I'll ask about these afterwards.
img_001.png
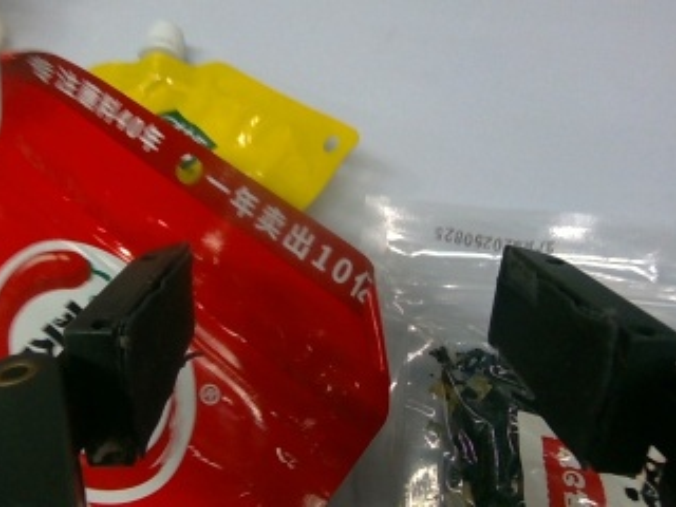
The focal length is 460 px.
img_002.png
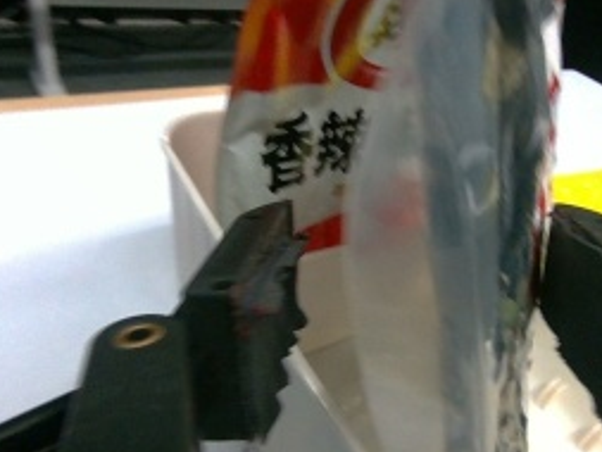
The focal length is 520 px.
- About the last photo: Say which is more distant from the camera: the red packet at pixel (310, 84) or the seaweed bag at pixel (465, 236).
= red packet
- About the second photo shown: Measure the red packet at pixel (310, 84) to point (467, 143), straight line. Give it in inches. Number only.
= 4.3
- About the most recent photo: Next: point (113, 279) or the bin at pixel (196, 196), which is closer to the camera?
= bin at pixel (196, 196)
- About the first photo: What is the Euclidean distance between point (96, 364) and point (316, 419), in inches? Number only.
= 2.4
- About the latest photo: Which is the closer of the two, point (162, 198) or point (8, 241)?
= point (8, 241)
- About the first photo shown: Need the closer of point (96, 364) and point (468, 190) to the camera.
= point (96, 364)
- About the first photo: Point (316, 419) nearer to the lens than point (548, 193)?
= yes
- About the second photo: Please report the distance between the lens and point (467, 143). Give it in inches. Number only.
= 2.7
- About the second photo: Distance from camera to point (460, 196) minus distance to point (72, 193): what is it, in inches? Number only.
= -9.3
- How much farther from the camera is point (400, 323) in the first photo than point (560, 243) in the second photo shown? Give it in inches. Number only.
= 3.3
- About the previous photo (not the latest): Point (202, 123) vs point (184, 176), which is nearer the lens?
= point (184, 176)
